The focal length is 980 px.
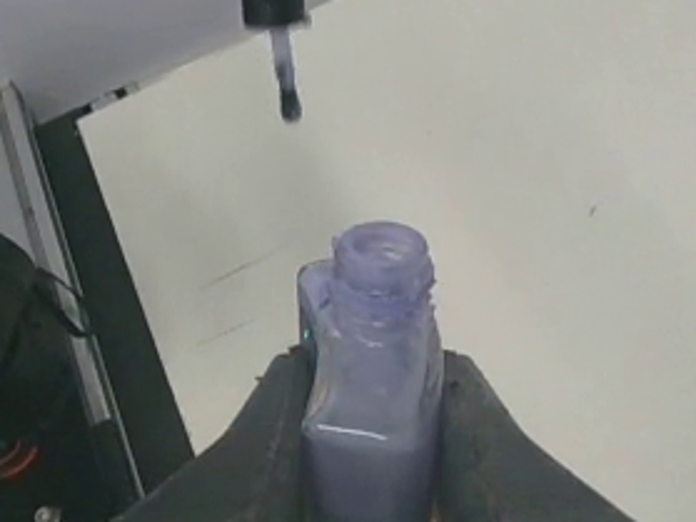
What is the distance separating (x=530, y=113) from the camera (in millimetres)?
641

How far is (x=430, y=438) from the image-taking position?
0.379 ft

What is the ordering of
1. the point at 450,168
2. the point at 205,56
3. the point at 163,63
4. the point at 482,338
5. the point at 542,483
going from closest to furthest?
the point at 542,483 < the point at 482,338 < the point at 450,168 < the point at 205,56 < the point at 163,63

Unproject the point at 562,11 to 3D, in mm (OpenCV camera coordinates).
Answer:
(154, -179, 692)

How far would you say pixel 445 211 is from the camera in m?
0.609

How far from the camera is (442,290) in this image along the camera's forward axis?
57.4 cm

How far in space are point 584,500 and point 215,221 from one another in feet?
1.891

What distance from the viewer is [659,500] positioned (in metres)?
0.469

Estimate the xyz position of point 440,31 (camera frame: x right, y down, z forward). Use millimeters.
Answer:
(68, -168, 711)

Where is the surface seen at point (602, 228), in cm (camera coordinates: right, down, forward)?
(15.1, -1.9, 57.2)

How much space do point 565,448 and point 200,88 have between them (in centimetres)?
39.9

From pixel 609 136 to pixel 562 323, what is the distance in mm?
143

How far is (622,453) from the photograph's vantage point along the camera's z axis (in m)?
0.487

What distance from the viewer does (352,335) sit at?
0.392 feet

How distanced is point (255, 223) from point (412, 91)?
147 millimetres

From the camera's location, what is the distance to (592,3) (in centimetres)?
68.9

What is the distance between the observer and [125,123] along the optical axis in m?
0.735

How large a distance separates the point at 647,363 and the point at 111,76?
52.6 cm

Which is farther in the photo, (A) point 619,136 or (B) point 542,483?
(A) point 619,136

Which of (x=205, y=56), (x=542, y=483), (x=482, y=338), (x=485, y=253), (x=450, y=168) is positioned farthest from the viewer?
(x=205, y=56)

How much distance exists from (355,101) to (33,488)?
1.086 ft

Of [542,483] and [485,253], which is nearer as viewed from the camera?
[542,483]

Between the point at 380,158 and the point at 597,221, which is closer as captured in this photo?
the point at 597,221
